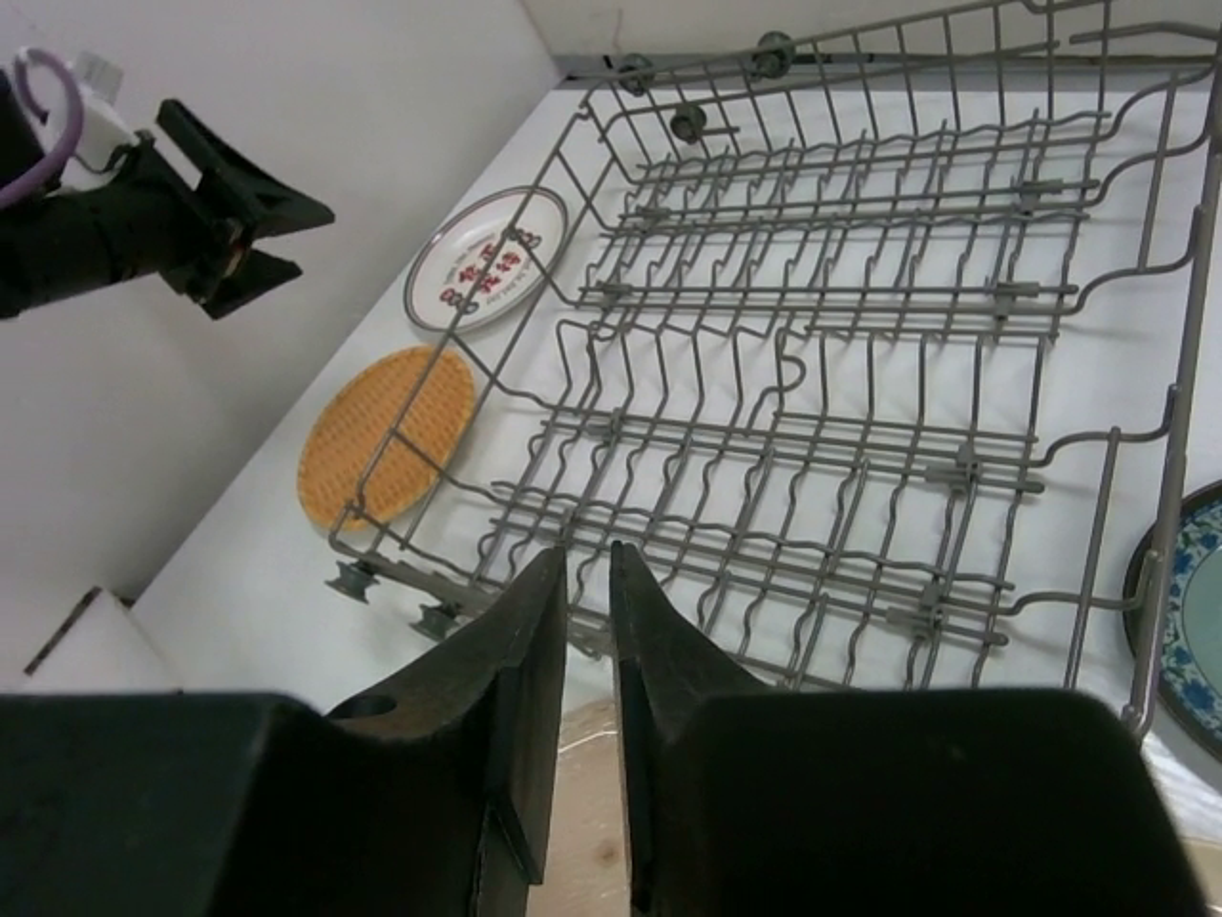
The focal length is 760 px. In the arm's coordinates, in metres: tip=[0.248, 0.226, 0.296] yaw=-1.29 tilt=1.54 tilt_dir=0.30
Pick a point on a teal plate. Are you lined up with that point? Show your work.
Teal plate: pixel (1190, 682)
Going straight down, the gripper lands at: (859, 837)
Offset right in the picture ≈ 0.147 m
Offset up in the picture ≈ 0.044 m
Picture right, in the arm's axes = (cos(yaw), sin(yaw)) = (cos(-1.29), sin(-1.29)) = (0.277, -0.961)
Picture up, in the arm's axes = (-sin(yaw), cos(yaw)) = (0.961, 0.277)
Move = offset right · picture right + offset up · picture up = 0.147 · (0.277, -0.961) + 0.044 · (0.961, 0.277) = (0.083, -0.129) m
Target = tip + move = (0.248, 0.226) + (0.083, -0.129) = (0.331, 0.097) m
Length of the move = √(0.083² + (-0.129)²) = 0.153 m
Lined up (within 0.02 m)? 0.153 ≥ 0.02, so no
